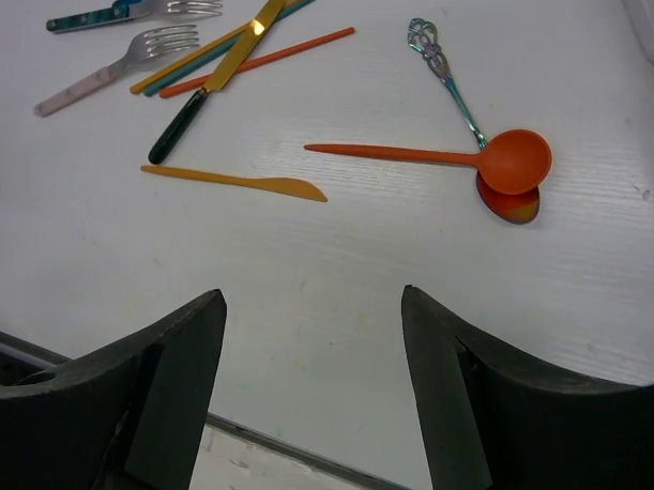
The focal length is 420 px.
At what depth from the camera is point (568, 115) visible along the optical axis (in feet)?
0.884

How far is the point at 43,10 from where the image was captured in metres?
0.440

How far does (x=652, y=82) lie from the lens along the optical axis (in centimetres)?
25.3

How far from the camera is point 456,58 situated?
0.963 ft

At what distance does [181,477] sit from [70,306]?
16.11 inches

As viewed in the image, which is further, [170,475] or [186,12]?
[186,12]

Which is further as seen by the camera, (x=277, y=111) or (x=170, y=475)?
(x=277, y=111)

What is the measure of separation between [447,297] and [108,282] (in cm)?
32.7

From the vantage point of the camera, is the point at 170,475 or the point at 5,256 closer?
the point at 170,475

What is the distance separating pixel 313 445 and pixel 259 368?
3.01 inches

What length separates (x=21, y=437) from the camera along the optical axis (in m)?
0.053

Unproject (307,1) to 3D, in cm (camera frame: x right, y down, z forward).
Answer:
(-1.5, -19.2, 33.0)

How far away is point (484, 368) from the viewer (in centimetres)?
7.8

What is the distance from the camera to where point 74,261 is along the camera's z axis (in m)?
0.438

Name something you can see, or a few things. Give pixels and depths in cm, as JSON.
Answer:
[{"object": "ornate silver spoon", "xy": [446, 75], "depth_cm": 29.5}, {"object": "orange spoon", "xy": [443, 155], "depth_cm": 29.6}]

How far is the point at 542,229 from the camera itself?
278mm

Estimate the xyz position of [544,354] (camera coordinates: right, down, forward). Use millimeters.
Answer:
(145, 73, 281)

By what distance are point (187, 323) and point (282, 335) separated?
247mm
